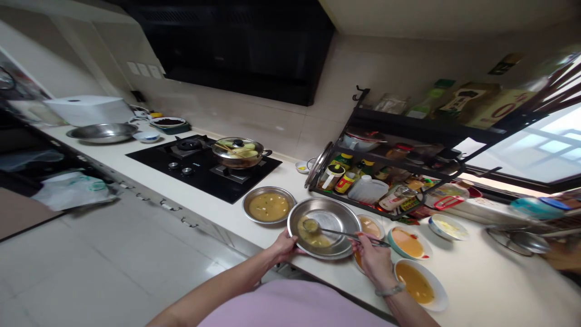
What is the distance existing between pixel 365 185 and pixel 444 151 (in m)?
0.294

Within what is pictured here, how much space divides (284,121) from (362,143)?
0.814 metres

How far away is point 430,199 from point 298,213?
55.8 centimetres

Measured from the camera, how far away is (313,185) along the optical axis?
0.711 m

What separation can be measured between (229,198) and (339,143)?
570 mm

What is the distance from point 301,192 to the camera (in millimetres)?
723

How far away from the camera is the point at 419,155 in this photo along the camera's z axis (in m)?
0.543

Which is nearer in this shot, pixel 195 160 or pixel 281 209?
pixel 281 209

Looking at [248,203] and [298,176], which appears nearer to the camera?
[248,203]

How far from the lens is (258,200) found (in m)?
0.604

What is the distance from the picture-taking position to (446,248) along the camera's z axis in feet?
1.828

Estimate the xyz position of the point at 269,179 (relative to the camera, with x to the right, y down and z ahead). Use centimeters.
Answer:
(-11.2, 11.6, 78.6)

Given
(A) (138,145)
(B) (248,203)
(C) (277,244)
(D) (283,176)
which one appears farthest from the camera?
(A) (138,145)

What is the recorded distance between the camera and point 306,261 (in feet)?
1.476

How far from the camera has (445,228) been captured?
0.605m

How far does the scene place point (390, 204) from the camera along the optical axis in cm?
59.8

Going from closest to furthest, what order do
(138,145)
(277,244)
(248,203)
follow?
(277,244)
(248,203)
(138,145)

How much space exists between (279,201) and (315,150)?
0.545m

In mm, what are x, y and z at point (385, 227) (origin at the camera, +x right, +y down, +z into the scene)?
(411, 357, 593)

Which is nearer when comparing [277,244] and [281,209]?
[277,244]

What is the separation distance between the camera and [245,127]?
1278 millimetres

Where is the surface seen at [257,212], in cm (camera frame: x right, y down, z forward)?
(-12.6, 25.5, 55.5)

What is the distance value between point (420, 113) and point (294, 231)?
2.217 ft
